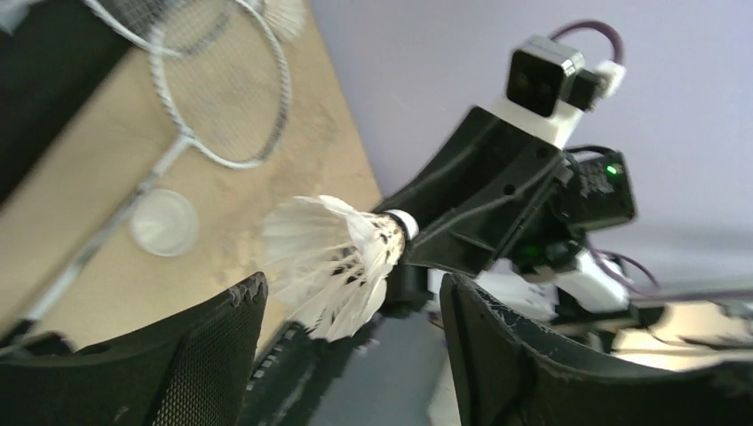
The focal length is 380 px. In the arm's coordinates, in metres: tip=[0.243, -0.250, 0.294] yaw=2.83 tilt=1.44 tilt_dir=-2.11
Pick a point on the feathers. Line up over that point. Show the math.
Feathers: at (328, 257)
Spot straight below the gripper: (55, 335)
Gap right in the image ≈ 0.006 m
Gap up in the image ≈ 0.016 m
Image right, in the arm's axes = (cos(yaw), sin(yaw)) = (cos(2.83), sin(2.83)) = (-0.952, 0.307)
Image up, in the arm's axes = (-sin(yaw), cos(yaw)) = (-0.307, -0.952)
Move = gap right × image right + gap up × image up = 0.006 × (-0.952, 0.307) + 0.016 × (-0.307, -0.952) = (-0.011, -0.013) m
New position = tip + move = (0.243, -0.250) + (-0.011, -0.013) = (0.232, -0.263) m
Distance to move = √((-0.011)² + (-0.013)²) = 0.017 m
Lined up before moving (within 0.02 m)? 0.017 < 0.02, so yes
